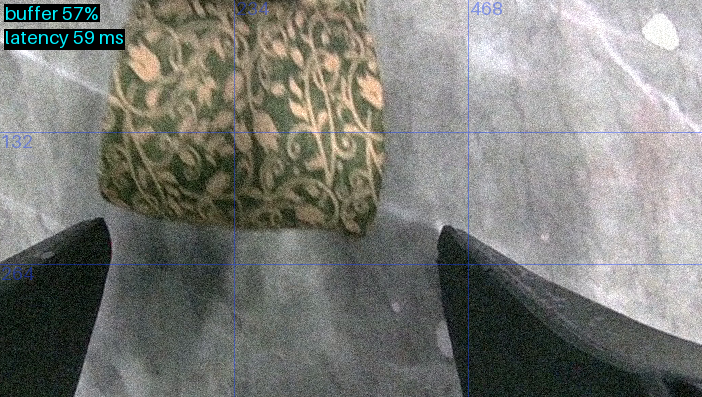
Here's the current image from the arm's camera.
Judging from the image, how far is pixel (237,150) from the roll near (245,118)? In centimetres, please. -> 0.6 cm
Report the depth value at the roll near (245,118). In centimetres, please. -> 11.5 cm
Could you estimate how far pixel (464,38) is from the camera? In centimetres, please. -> 17.1 cm
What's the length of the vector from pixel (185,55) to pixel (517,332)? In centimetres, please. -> 8.0 cm
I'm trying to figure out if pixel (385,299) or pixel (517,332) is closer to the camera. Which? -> pixel (517,332)
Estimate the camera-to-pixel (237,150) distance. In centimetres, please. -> 11.6 cm
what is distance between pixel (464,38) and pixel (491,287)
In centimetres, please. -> 8.5 cm
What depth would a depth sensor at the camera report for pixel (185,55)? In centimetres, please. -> 11.5 cm
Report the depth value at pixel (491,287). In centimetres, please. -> 11.3 cm
